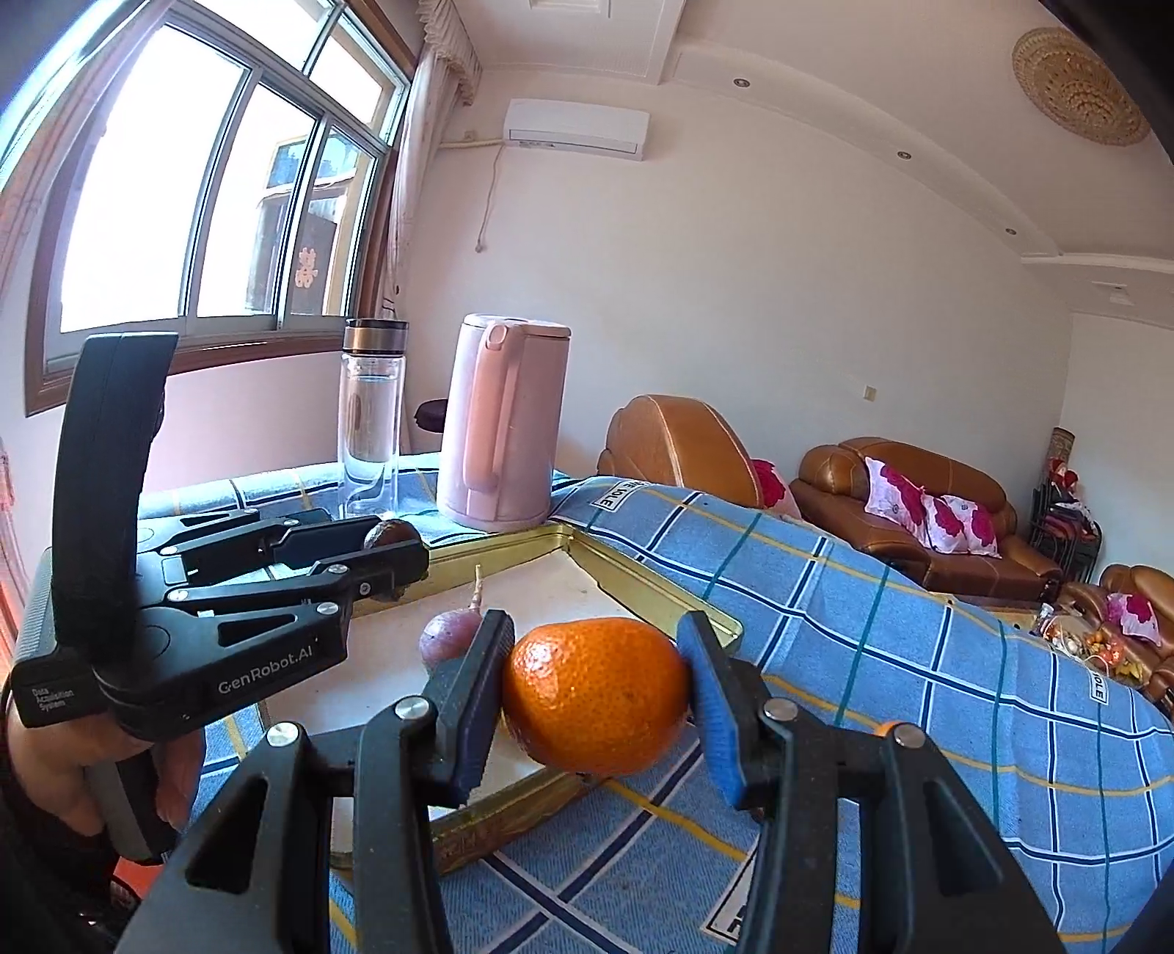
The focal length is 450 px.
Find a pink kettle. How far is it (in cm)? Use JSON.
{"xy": [499, 442], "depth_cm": 41.7}
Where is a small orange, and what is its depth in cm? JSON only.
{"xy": [593, 693], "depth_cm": 8.8}
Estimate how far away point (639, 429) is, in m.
1.651
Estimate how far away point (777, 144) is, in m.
1.910
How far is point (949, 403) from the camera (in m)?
2.412
